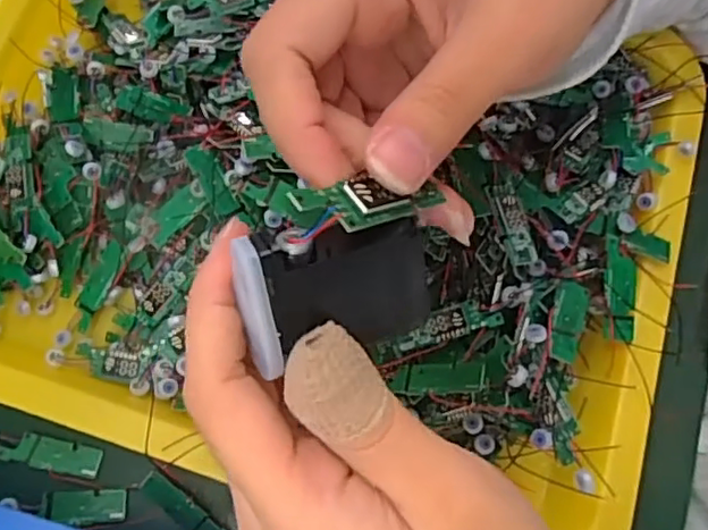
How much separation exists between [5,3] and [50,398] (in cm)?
18.8

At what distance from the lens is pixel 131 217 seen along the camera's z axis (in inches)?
11.33

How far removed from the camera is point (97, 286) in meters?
0.291

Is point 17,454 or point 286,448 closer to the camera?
point 286,448

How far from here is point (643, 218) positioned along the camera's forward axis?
0.303m

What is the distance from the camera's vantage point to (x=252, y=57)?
0.149 m

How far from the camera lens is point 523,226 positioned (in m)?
0.273

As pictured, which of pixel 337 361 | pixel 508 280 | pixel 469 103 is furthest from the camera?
pixel 508 280

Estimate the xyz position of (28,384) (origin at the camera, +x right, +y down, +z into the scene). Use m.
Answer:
(-0.130, 0.048, 0.261)

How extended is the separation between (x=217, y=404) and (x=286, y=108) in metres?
0.067

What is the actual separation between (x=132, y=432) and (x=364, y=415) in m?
0.150

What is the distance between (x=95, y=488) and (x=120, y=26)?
212 millimetres

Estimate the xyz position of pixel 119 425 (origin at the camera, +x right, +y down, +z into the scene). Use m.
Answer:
(-0.092, 0.063, 0.260)

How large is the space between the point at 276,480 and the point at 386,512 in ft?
0.082

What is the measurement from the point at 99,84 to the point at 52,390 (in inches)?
5.54

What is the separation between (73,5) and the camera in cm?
31.6

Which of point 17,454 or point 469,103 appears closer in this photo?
point 469,103

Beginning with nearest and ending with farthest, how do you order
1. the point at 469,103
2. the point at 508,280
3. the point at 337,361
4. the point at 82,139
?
the point at 337,361, the point at 469,103, the point at 508,280, the point at 82,139

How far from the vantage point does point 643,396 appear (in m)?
0.280

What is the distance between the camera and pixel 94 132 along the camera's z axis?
29.8cm

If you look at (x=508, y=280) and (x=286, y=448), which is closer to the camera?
(x=286, y=448)

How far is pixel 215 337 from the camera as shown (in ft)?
0.491

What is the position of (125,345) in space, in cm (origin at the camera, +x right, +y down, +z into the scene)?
(-9.9, 3.5, 28.6)
